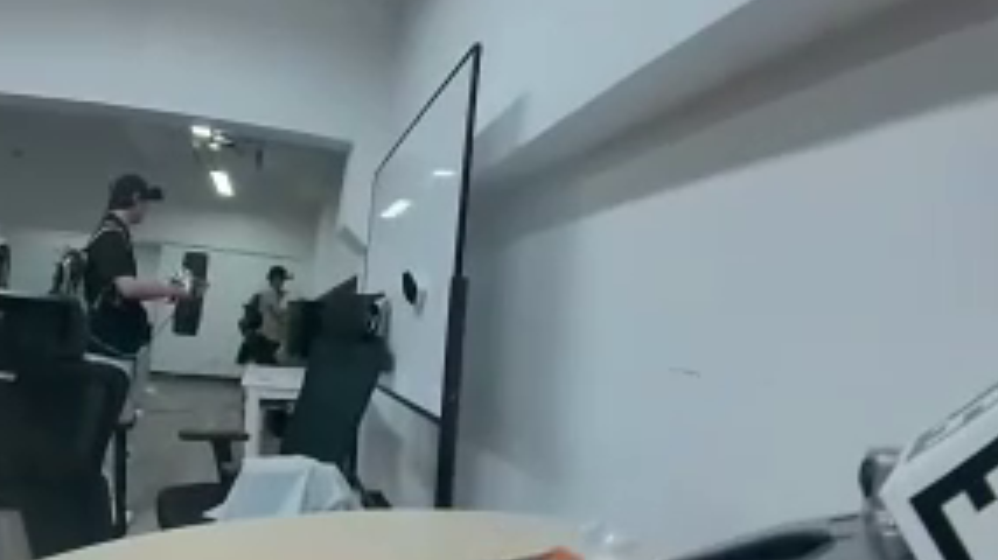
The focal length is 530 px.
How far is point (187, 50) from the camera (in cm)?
259.5
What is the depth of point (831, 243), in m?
0.670
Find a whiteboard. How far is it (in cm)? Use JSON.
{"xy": [418, 201], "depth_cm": 151.1}
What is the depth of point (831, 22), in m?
0.624
